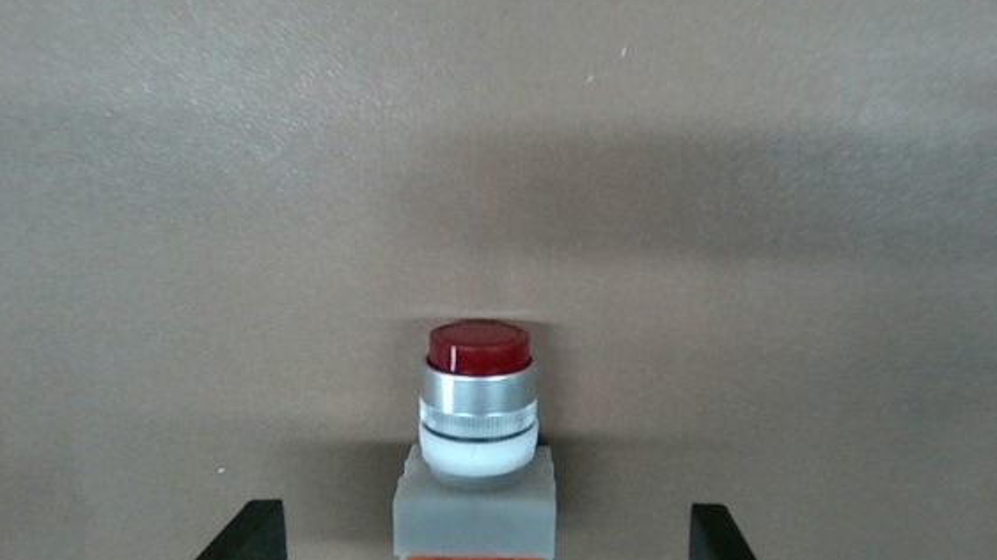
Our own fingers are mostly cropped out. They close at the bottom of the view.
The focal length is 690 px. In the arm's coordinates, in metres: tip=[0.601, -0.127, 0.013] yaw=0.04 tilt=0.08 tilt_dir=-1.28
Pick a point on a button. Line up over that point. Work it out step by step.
Button: at (478, 481)
Where the gripper would land: (487, 541)
Error right in the image ≈ -0.001 m
Error up in the image ≈ 0.017 m
Image right, in the arm's axes = (cos(yaw), sin(yaw)) = (cos(0.04), sin(0.04)) = (0.999, 0.040)
Image up, in the arm's axes = (-sin(yaw), cos(yaw)) = (-0.040, 0.999)
Move = error right × image right + error up × image up = -0.001 × (0.999, 0.040) + 0.017 × (-0.040, 0.999) = (-0.002, 0.017) m
Goal = tip + move = (0.601, -0.127) + (-0.002, 0.017) = (0.599, -0.110) m
Distance to move = √((-0.002)² + 0.017²) = 0.017 m
Already lined up (within 0.02 m)? 0.017 < 0.02, so yes
